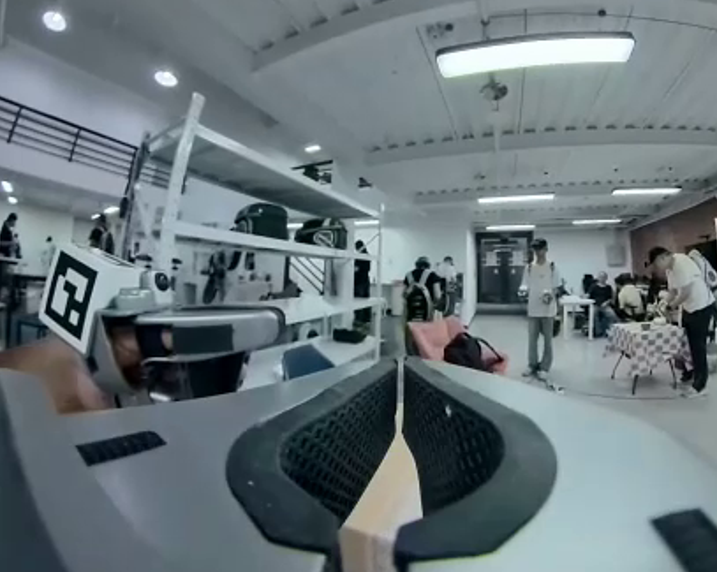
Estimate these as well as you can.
What's the z-distance of the point at (460, 264) from the camera? (in metres) No need to be exact. Leave out the unit. Answer: 5.1
Which is farther from the spot the photo was taken from, the point at (453, 138) or the point at (462, 41)? Answer: point at (453, 138)
Give the 3D distance separating the point at (453, 138) and the point at (303, 183). (in metres) No need to be exact. Leave out the unit. Answer: 2.0
